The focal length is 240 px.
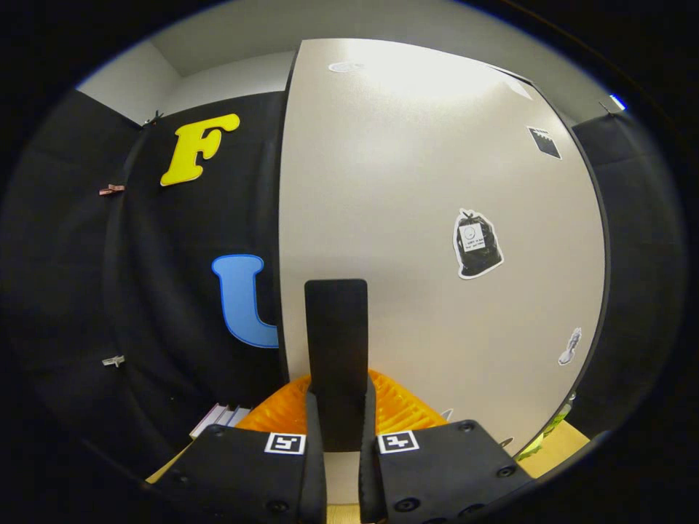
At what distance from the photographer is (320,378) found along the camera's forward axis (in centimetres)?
11.1

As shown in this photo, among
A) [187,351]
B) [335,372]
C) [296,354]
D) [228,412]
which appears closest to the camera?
[335,372]

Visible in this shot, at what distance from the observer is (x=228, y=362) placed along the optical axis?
594 mm

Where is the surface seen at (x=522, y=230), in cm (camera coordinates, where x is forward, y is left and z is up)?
(15.9, -14.4, 3.2)

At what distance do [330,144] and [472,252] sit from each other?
0.457ft

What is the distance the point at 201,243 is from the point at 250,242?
0.514 ft

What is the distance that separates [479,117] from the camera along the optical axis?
0.162m

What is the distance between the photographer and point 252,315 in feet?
1.923

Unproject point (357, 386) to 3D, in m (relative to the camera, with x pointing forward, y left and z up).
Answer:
(0.110, -0.005, -0.075)

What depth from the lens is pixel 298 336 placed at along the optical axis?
15.0 cm

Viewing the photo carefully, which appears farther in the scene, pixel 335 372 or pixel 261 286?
pixel 261 286

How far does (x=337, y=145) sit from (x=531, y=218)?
0.175 metres

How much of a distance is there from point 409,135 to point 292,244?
0.439ft

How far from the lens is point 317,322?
0.114 metres

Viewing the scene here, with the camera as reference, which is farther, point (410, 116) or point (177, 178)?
point (177, 178)

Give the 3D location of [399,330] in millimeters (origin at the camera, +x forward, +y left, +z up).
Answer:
(156, -35, -54)

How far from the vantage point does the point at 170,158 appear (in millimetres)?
581

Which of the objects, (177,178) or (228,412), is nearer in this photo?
(228,412)

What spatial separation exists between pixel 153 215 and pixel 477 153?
85.0 cm

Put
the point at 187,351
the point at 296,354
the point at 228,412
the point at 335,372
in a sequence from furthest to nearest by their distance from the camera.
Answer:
the point at 187,351
the point at 228,412
the point at 296,354
the point at 335,372

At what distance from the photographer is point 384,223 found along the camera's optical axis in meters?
0.158

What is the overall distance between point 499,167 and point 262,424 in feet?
0.849

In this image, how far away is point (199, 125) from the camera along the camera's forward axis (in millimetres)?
598
